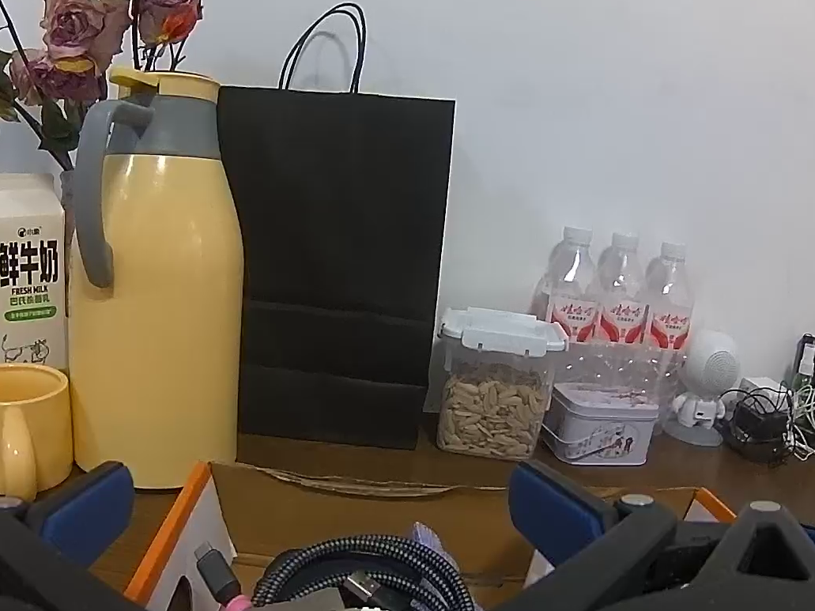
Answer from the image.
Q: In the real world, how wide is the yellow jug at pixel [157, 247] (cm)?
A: 12.9cm.
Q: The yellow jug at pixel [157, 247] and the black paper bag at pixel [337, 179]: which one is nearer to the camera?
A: The yellow jug.
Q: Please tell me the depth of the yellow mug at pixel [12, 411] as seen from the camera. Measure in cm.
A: 35.8cm.
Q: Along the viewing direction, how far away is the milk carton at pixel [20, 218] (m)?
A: 0.467m.
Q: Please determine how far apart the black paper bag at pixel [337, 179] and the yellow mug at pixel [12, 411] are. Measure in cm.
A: 33.0cm.
